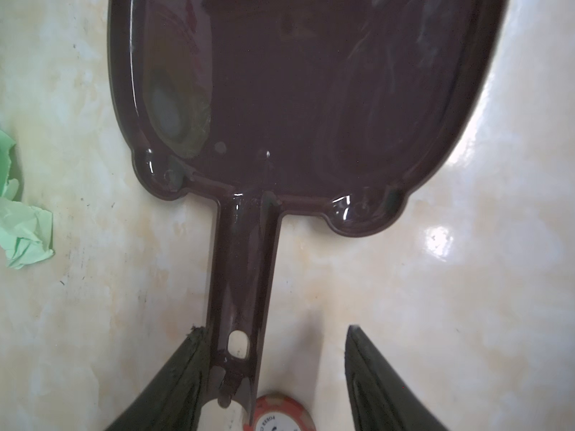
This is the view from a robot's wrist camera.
1. For this image, is the camera closer to the spot at [260, 38] or not, when compared with the spot at [21, 120]? True or false?
True
2. For this image, is the camera closer to the spot at [96, 349] or not, when compared with the spot at [402, 255]? True or false?
False
3. For this image, is the camera closer to the spot at [327, 157] or not, when compared with the spot at [82, 321]? True or false?
True
4. What distance separates the spot at [48, 242] from the camera, in cm? Number only.
14.3
5. How far apart, point to point, are the spot at [327, 157] and the spot at [260, 38], in cm? Number only.
6.2
